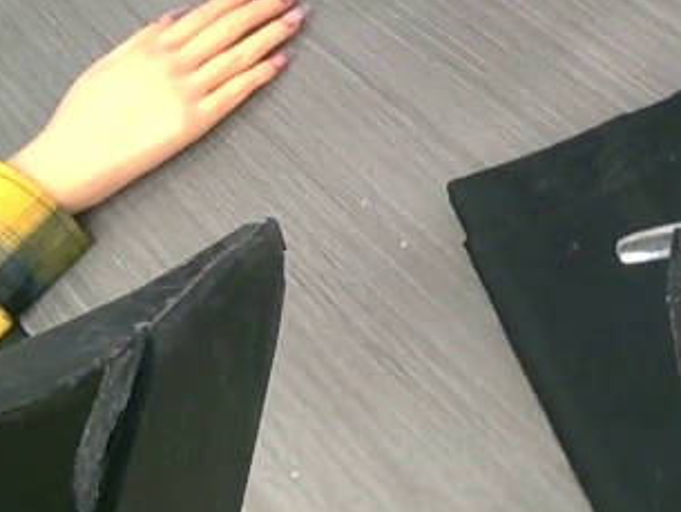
Check which of the surface at x=380, y=133 and the surface at x=601, y=289 is farther from the camera. Tell me briefly. Answer: The surface at x=380, y=133 lies farther out.
Work out how far the surface at x=224, y=43 is from the surface at x=456, y=153. Tell me briefly. Answer: Roughly 0.157 m.
Can you tell me whether the surface at x=512, y=457 or the surface at x=244, y=36 is closer to the camera? Tell me briefly. Answer: The closer one is the surface at x=512, y=457.
Which one is deeper in the image, the surface at x=574, y=374 or the surface at x=224, y=43? Tell me briefly. Answer: Looks like the surface at x=224, y=43.
does the surface at x=456, y=153 exceed 0.9 m in distance from the camera
Answer yes or no. Answer: No.
Could you tell me how far apart the surface at x=512, y=457 and the surface at x=244, y=36 really are? Tell me briefly. Answer: It comes to 0.292 m.
